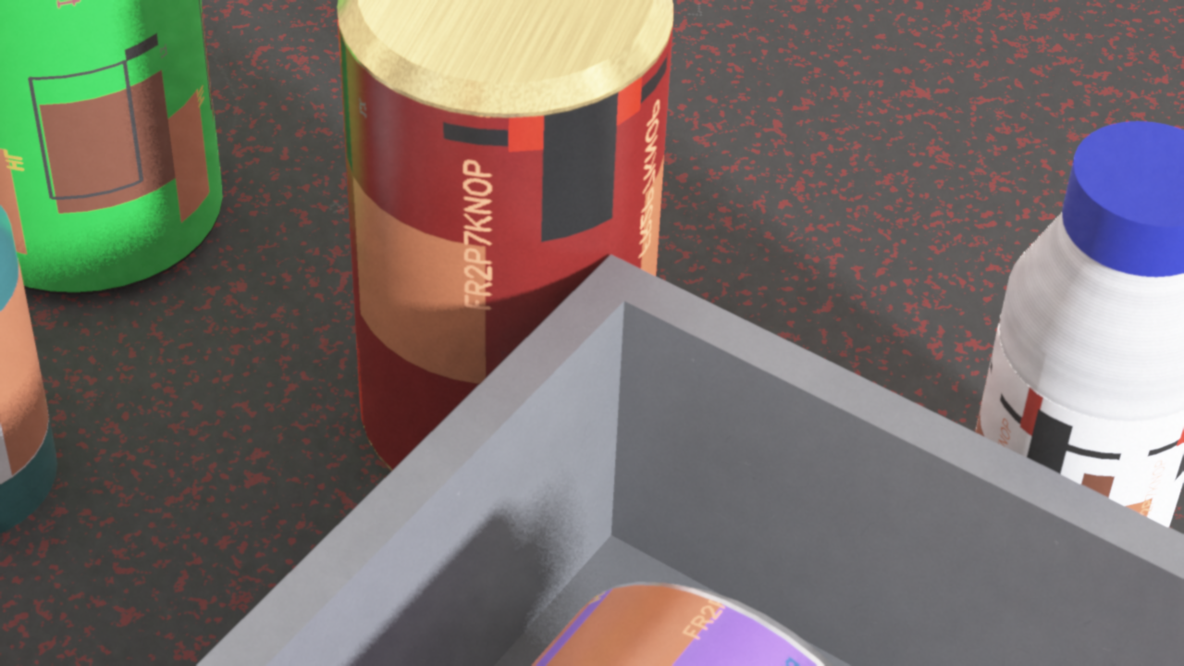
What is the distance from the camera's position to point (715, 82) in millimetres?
631

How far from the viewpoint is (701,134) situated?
2.021 ft

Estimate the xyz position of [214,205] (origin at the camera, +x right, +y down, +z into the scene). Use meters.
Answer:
(-0.093, -0.031, 0.576)

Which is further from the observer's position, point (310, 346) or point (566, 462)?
point (310, 346)

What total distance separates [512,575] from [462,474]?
0.049 m

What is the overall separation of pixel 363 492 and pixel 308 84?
0.478 ft

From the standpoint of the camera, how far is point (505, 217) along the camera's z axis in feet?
1.493

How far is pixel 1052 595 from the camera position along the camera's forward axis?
440 mm

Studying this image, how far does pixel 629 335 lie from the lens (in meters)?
0.468

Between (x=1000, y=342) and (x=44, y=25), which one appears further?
(x=44, y=25)

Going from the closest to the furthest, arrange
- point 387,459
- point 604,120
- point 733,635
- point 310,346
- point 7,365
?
point 733,635 < point 604,120 < point 7,365 < point 387,459 < point 310,346

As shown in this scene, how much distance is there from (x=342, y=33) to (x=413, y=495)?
3.65 inches

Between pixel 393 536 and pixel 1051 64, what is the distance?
0.297 m

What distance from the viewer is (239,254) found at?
1.897 feet

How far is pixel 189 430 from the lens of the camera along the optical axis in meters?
0.537

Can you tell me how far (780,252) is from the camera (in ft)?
1.918

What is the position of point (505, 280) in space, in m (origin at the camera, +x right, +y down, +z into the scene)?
(-0.017, -0.010, 0.467)
